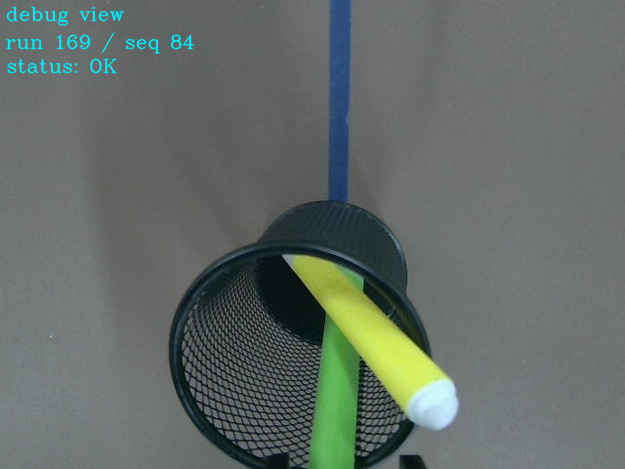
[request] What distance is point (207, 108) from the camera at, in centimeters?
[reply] ~23.4 cm
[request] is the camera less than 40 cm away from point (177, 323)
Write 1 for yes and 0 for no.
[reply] 1
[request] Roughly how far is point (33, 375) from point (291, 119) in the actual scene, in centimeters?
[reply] ~23.8 cm
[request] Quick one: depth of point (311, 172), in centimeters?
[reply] ~23.3 cm
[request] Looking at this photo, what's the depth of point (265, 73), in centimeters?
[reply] ~22.5 cm
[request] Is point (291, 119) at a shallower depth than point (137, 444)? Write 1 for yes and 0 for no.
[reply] 1
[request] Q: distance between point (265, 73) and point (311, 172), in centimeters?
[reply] ~5.3 cm
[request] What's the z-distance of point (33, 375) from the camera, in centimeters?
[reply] ~29.6 cm
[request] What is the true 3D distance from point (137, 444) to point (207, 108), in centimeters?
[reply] ~21.9 cm
